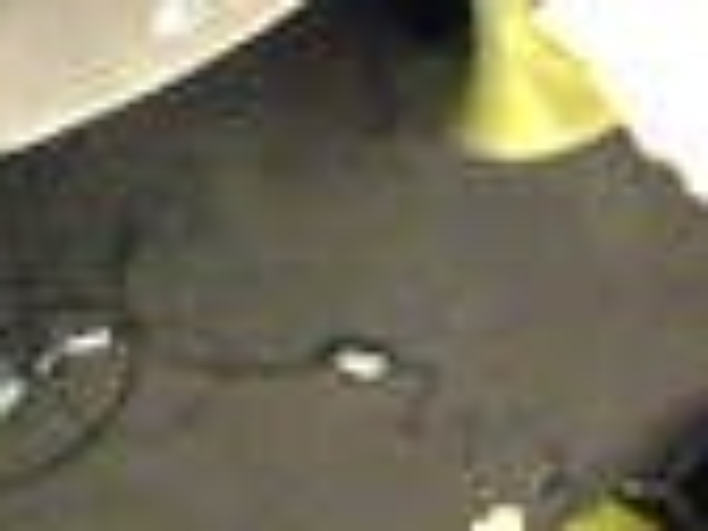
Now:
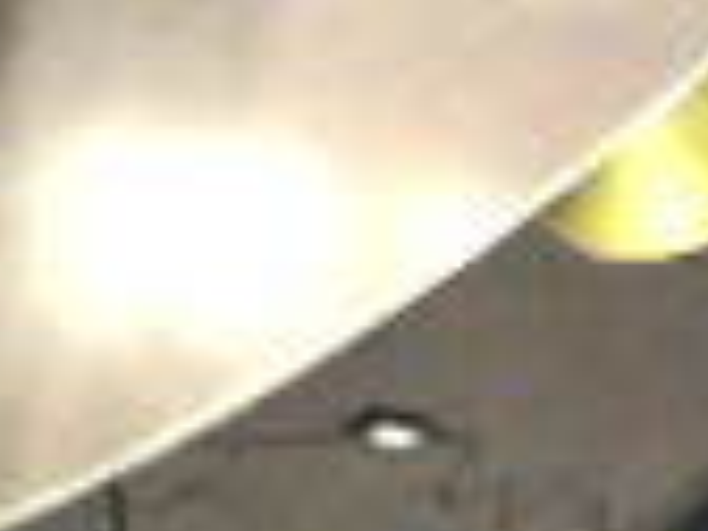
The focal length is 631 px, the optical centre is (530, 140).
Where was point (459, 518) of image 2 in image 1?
[428, 452]
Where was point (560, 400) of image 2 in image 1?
[509, 332]
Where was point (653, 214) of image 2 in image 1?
[533, 118]
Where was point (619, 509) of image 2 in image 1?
[579, 445]
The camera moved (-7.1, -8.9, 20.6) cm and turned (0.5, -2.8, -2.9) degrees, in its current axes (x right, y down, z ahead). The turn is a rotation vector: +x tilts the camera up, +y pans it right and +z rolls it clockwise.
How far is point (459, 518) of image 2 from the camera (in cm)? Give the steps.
Same point in image 1: (428, 452)
Lens distortion: too large to triangulate
Estimated depth ≈ 143.1 cm
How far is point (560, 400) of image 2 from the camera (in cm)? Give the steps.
Same point in image 1: (509, 332)
Lens distortion: too large to triangulate
Estimated depth ≈ 140.1 cm
